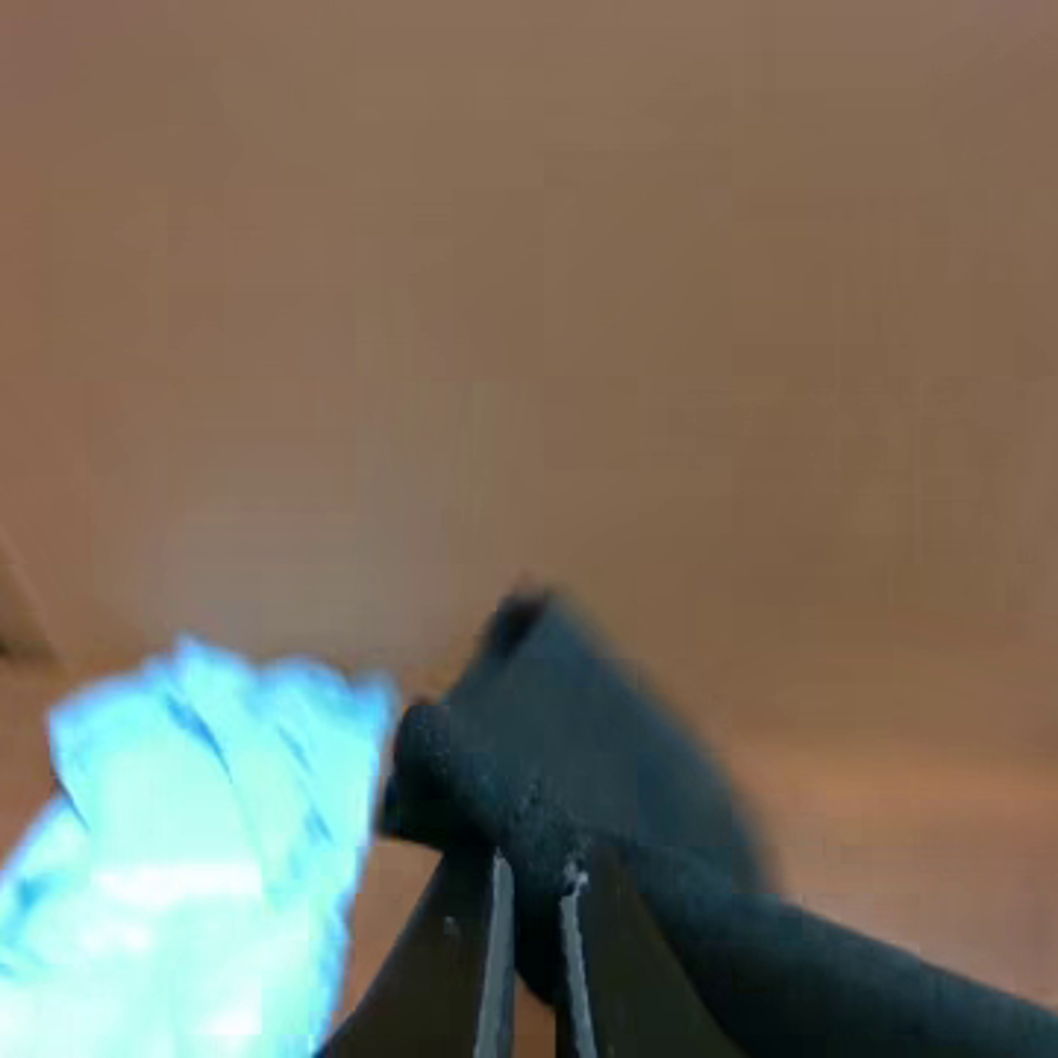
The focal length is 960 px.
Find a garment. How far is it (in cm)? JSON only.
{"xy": [154, 941], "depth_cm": 66.4}
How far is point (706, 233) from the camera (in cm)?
55.8
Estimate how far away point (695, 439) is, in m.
0.656
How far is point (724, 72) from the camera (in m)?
0.497
